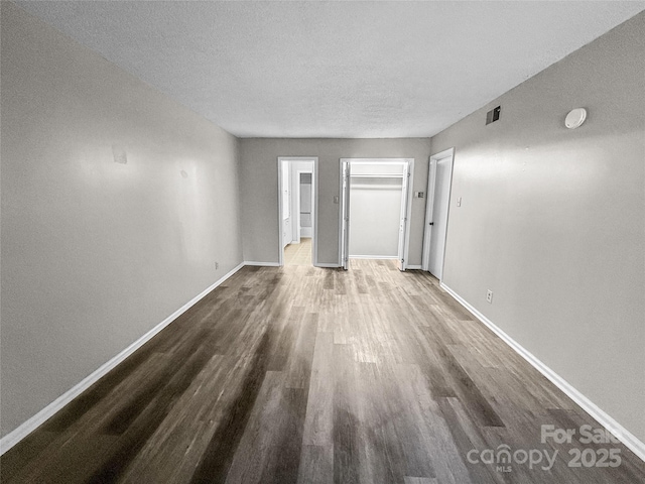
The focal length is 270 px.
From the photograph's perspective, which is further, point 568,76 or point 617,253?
point 568,76

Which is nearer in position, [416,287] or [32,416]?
[32,416]

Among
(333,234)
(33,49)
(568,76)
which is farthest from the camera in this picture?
(333,234)

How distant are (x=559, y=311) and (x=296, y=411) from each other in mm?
2050

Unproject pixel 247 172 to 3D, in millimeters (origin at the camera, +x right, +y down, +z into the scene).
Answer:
(-1416, -1302, 5074)

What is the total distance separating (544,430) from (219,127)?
4817 mm

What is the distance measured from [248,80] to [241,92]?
1.08 feet

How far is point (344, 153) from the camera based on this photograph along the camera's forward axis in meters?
4.92

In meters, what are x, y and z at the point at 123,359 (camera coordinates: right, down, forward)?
(-1.70, 1.00, 2.29)

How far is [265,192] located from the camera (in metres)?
5.11

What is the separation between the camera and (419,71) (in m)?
2.24

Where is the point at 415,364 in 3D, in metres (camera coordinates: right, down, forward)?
(0.80, 1.05, 2.30)

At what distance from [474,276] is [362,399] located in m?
2.17

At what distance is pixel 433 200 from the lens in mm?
4844

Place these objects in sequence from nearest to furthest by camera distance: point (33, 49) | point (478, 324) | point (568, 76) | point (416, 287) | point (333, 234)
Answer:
1. point (33, 49)
2. point (568, 76)
3. point (478, 324)
4. point (416, 287)
5. point (333, 234)

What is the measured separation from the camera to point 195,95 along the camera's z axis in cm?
281

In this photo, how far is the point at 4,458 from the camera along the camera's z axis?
4.68ft

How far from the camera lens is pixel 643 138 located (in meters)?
1.48

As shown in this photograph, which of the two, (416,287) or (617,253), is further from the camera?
(416,287)

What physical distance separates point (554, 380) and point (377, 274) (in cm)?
300

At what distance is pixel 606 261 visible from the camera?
1676 millimetres

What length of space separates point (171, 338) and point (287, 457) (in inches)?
70.4

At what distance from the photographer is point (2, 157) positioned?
1422mm
